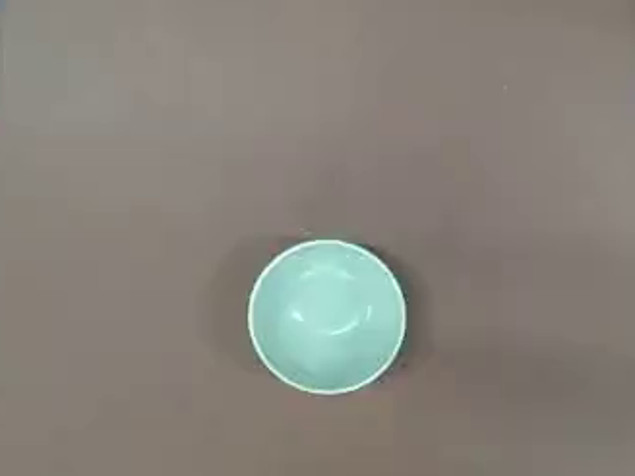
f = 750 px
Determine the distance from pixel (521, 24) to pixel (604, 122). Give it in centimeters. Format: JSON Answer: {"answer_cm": 10.4}
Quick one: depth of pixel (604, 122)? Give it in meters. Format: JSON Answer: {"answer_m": 0.601}
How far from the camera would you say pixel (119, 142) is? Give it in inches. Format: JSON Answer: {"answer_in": 24.5}
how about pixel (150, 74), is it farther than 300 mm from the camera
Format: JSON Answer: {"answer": true}
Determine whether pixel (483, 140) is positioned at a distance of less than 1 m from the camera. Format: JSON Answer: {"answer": true}
